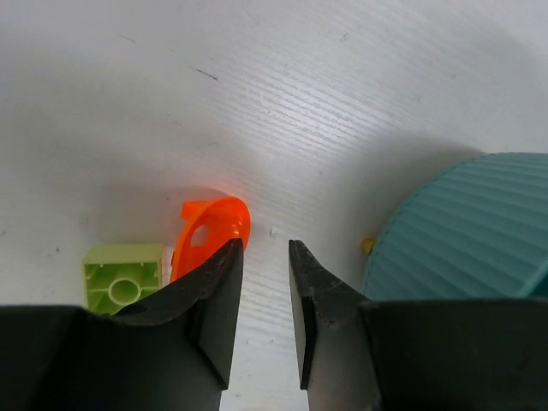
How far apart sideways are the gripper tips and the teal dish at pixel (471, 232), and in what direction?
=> Right 7.6 centimetres.
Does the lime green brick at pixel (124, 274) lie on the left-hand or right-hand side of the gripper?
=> Left.
